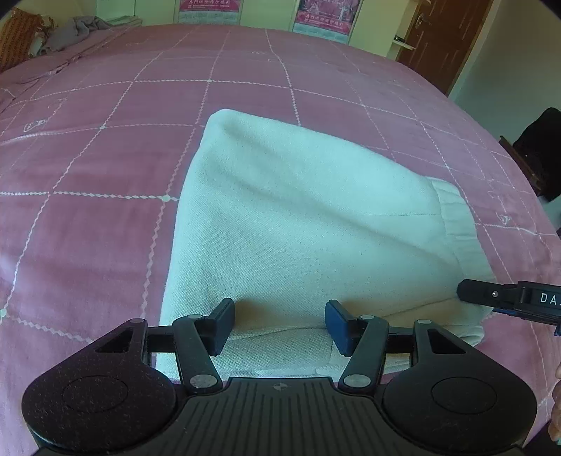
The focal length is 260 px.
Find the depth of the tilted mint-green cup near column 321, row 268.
no tilted mint-green cup visible

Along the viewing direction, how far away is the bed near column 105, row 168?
25.1 centimetres

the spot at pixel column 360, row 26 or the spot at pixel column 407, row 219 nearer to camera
the spot at pixel column 407, row 219

